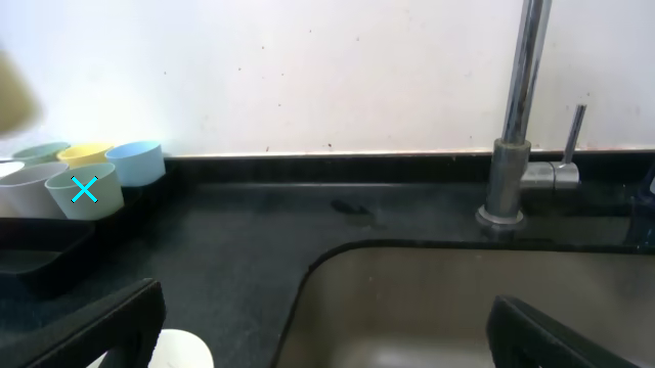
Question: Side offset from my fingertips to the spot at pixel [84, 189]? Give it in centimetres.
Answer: 29.0 cm to the left

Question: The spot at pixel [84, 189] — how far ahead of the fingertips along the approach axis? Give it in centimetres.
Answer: 26.9 cm

